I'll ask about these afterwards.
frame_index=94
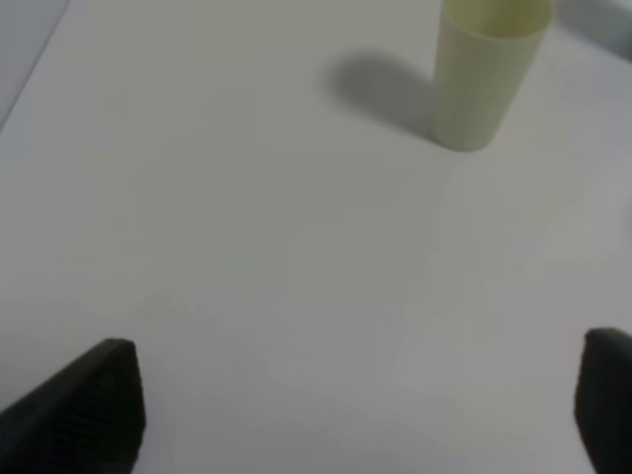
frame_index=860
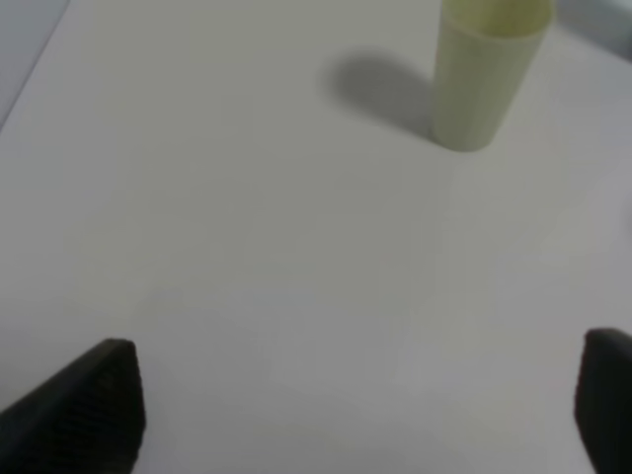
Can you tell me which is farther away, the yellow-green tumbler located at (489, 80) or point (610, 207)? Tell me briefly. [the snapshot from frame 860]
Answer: The farther one is point (610, 207).
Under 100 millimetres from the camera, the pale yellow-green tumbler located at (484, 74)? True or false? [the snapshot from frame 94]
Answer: False
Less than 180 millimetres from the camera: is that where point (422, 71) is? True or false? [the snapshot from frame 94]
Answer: False
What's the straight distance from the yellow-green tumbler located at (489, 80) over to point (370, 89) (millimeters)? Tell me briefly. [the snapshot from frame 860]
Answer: Roughly 122 millimetres in a straight line.
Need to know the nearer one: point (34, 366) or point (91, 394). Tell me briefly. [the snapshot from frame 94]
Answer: Point (91, 394), I think.
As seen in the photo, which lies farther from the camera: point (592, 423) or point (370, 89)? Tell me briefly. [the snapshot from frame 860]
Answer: I think point (370, 89).
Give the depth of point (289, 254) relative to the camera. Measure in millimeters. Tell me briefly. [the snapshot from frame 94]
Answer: I'd say 353 millimetres.
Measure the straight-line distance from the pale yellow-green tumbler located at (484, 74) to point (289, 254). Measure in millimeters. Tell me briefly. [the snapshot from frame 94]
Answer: I get 147 millimetres.
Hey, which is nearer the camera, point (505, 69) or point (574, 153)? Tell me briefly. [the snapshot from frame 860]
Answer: It looks like point (505, 69) is nearer.
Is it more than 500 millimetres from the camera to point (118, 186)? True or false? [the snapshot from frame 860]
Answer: False
